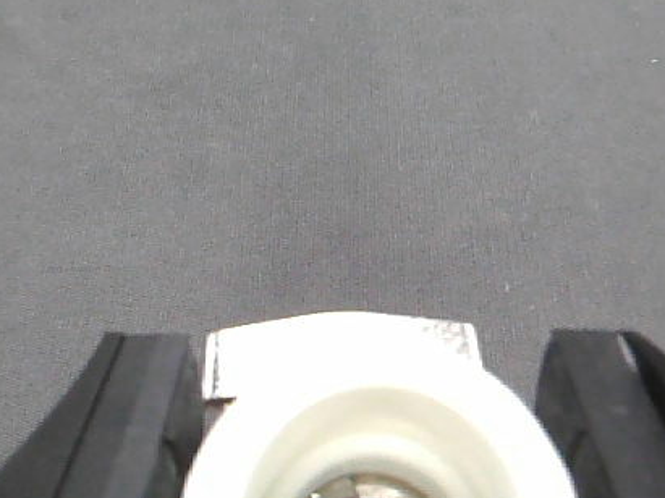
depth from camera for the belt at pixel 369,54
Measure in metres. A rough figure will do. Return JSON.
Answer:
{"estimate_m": 0.52}
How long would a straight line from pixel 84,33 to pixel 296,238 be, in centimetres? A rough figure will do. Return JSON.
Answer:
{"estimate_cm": 22}
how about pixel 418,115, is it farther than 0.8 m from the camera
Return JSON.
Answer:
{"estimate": false}
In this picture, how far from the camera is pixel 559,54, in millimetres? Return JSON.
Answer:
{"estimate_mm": 514}
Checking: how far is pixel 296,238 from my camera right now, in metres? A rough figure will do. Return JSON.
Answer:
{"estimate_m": 0.44}
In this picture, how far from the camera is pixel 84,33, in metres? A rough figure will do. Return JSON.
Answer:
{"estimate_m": 0.53}
